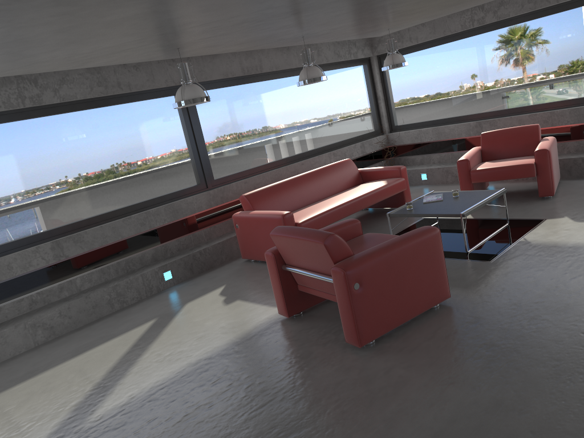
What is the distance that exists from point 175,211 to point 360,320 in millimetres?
3824

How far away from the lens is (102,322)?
222 inches

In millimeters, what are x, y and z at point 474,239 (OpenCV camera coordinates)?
(2036, 233, 5652)

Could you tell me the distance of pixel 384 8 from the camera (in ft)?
17.6

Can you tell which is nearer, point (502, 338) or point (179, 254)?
point (502, 338)

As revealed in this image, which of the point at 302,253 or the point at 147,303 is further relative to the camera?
the point at 147,303

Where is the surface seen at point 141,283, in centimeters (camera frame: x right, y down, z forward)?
(-182, 78, 613)

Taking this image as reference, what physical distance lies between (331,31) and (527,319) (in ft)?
13.6

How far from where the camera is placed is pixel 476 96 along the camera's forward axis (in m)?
8.60

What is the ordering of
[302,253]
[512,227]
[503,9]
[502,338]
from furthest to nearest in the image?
[503,9]
[512,227]
[302,253]
[502,338]

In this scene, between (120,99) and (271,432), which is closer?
(271,432)

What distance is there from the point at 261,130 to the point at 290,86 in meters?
1.01

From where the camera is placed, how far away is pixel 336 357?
12.2 feet

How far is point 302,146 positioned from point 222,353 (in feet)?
16.5

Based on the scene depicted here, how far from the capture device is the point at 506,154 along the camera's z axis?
7.34m

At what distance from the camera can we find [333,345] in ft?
12.9

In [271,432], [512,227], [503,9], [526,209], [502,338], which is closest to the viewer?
[271,432]

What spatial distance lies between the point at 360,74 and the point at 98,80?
16.9 feet

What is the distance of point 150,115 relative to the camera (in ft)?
22.0

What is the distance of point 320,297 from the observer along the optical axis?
4.71 meters

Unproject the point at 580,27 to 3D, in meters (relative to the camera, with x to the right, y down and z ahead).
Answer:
(4.12, -2.74, 7.23)

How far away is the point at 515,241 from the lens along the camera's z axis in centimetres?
532

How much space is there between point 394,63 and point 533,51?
2.29 meters
